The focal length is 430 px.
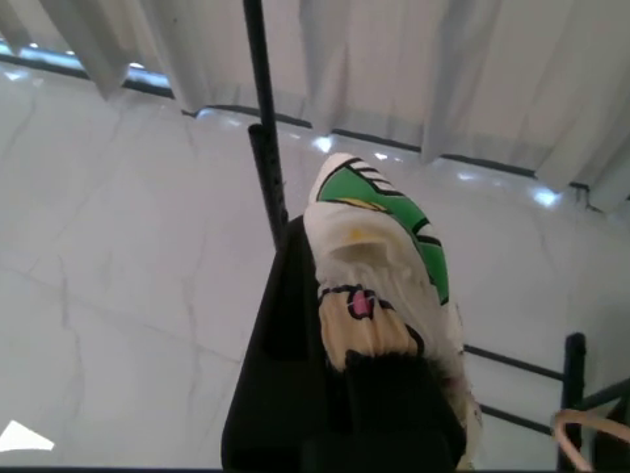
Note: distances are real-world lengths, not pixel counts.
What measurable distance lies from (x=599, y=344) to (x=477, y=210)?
0.493m

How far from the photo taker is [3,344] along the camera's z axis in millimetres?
1179

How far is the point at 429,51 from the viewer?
1.252m

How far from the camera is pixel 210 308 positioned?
48.92 inches

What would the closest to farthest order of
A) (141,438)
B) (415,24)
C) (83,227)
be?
(141,438) < (415,24) < (83,227)

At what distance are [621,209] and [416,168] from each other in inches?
24.79

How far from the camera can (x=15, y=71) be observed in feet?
6.102

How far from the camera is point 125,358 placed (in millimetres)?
1162

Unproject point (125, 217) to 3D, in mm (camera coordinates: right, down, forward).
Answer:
(-656, -65, 1421)

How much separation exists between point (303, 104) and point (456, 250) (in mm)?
733

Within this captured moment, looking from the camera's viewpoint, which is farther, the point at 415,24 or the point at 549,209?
the point at 549,209

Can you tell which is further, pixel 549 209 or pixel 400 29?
pixel 549 209

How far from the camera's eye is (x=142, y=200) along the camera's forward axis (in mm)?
1458

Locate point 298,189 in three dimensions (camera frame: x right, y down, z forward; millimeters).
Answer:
(-59, -160, 1482)

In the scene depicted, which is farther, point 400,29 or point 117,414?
point 400,29

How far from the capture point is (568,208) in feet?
4.627

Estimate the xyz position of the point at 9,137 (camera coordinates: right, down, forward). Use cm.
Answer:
(-125.4, -40.9, 164.0)

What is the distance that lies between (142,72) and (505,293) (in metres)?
1.594

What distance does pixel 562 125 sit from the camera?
1.323 m

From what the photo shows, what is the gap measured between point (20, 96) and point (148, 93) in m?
0.600

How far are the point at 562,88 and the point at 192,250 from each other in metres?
1.180

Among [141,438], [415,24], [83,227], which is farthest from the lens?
[83,227]

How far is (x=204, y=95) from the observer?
1.641 metres
